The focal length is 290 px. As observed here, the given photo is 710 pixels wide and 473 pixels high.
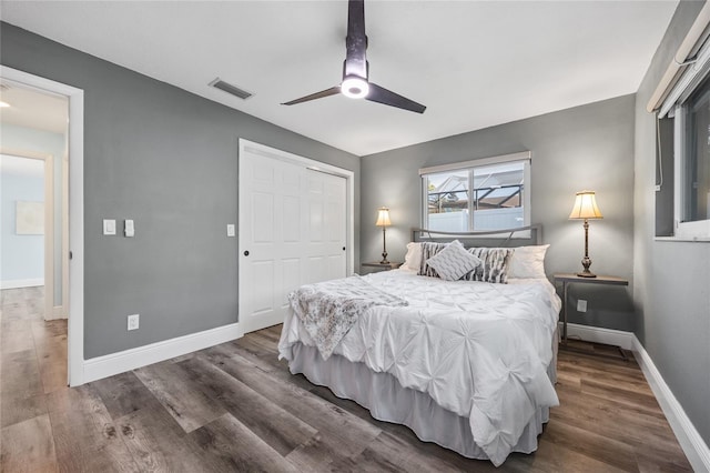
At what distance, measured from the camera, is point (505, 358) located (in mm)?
1383

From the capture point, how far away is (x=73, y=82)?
2.21 metres

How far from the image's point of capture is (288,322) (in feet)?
7.72

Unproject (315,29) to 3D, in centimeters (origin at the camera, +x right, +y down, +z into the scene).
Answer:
(-27, -143, 198)

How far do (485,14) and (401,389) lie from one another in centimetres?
240

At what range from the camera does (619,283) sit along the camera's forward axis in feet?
8.61

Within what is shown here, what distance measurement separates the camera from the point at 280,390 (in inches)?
83.5

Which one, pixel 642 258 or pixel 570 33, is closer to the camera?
pixel 570 33

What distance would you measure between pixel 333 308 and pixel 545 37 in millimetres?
2447

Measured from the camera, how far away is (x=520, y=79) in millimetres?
2600

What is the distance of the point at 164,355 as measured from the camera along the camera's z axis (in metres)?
2.65

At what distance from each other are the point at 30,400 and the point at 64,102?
2.80 m

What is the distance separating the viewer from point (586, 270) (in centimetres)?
292

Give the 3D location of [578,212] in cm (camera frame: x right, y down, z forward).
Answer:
(225, -24, 289)

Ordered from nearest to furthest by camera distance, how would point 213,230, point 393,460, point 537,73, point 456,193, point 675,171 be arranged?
point 393,460 → point 675,171 → point 537,73 → point 213,230 → point 456,193

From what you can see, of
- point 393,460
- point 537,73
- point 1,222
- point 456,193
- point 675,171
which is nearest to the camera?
point 393,460

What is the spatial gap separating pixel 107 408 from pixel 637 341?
4353 mm

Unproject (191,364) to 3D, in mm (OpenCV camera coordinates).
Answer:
(-1449, 1134, 2547)

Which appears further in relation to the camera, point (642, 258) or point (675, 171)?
point (642, 258)

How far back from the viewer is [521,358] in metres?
1.40

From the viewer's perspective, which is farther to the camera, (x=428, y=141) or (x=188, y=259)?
(x=428, y=141)

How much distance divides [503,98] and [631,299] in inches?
94.4

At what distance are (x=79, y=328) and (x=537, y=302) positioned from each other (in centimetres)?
339
